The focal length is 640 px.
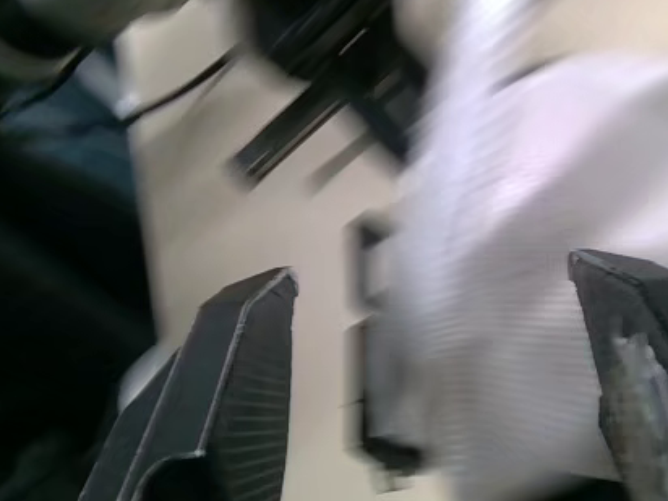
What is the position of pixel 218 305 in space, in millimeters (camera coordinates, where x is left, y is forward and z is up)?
(15, 83, -7)

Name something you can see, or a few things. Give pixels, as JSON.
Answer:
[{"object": "white strap", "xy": [552, 166]}]

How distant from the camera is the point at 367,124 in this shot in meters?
0.209

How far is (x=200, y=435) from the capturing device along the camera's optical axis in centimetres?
6.4

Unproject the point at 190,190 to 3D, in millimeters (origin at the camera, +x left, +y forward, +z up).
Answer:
(75, 344, 32)

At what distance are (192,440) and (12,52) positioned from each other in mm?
300

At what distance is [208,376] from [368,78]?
0.153 metres

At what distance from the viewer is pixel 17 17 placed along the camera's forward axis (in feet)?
0.944

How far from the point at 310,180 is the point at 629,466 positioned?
0.223m

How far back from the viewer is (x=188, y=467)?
2.47 inches

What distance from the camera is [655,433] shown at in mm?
69

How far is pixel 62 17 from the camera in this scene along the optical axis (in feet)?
0.922

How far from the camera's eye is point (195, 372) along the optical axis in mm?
71

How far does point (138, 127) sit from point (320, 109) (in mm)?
227

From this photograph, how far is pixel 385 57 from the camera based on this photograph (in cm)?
20.4
